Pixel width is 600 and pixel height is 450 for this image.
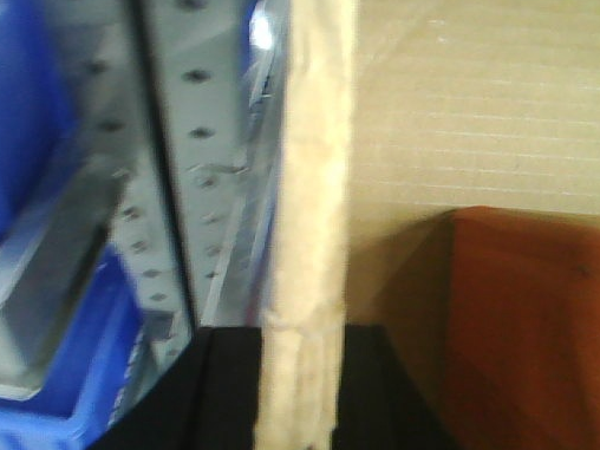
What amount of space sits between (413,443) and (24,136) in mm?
340

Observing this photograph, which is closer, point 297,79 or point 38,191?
point 297,79

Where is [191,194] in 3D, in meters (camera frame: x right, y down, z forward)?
(-0.088, -0.025, 0.468)

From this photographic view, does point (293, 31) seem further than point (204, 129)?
No

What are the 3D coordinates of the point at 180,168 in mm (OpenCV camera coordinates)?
(-92, -43, 441)

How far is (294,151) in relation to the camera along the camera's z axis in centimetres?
8.7

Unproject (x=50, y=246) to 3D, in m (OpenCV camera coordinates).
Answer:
(-0.155, 0.013, 0.361)

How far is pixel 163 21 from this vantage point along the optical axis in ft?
1.070

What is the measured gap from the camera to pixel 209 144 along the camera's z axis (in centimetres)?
41.4

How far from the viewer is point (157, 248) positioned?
56.8cm

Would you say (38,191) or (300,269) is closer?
(300,269)

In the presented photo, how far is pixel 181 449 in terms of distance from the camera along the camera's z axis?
7.5cm

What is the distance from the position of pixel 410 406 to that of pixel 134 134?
355 mm

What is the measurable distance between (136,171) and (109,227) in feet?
0.160

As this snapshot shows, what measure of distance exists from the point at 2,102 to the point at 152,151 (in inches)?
4.55

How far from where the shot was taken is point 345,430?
8.0 centimetres

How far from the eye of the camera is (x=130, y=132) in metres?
0.401

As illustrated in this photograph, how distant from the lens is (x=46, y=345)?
369mm

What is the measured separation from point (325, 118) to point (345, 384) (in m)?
0.040

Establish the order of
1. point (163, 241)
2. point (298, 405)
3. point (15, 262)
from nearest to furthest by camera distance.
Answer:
1. point (298, 405)
2. point (15, 262)
3. point (163, 241)

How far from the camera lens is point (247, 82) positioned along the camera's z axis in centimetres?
37.2

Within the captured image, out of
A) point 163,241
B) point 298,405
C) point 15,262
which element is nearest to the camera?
point 298,405
